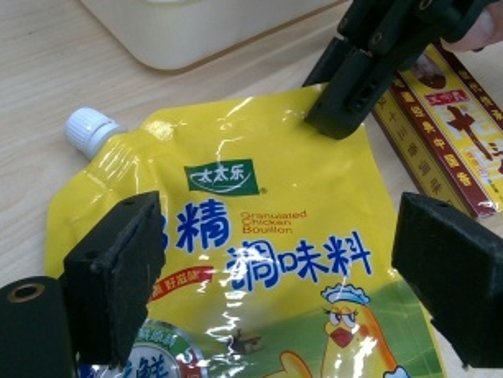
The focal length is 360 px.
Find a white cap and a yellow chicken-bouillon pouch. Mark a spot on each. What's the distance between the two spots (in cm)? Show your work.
White cap: pixel (91, 127), depth ~ 16.0 cm
Yellow chicken-bouillon pouch: pixel (270, 267), depth ~ 13.5 cm
Offset in the image plane ~ 9.8 cm
Depth offset = 16.0 - 13.5 = 2.5 cm
Total distance = sqrt(offset in the image plane**2 + depth offset**2) = sqrt(9.8**2 + 2.5**2) = 10.1 cm
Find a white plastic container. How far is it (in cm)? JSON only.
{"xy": [212, 27], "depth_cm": 19.0}
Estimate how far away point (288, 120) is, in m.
0.18
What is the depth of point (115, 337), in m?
0.07
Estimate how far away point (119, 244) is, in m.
0.07
